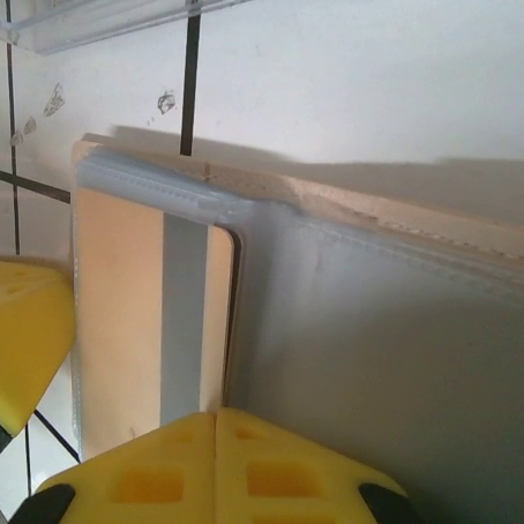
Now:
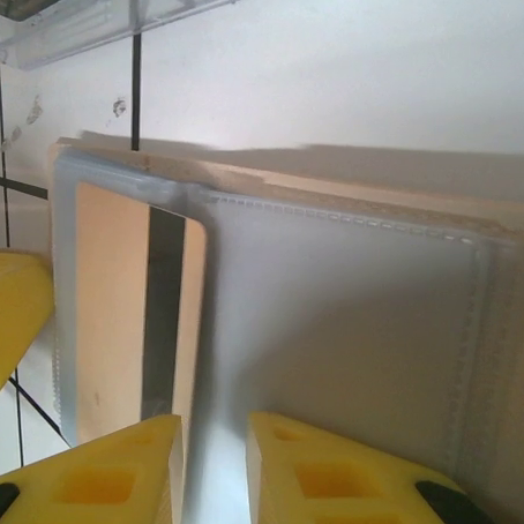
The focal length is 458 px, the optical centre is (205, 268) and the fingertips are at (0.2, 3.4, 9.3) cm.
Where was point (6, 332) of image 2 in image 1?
[28, 363]
